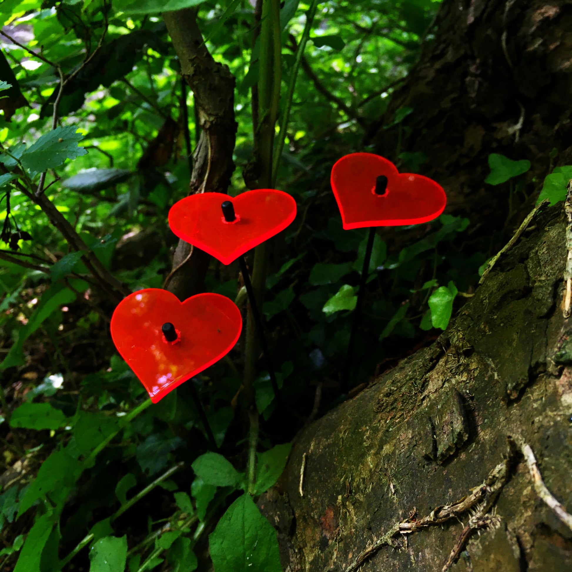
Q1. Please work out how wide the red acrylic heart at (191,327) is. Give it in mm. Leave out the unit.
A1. 79

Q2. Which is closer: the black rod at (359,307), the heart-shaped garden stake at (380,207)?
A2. heart-shaped garden stake

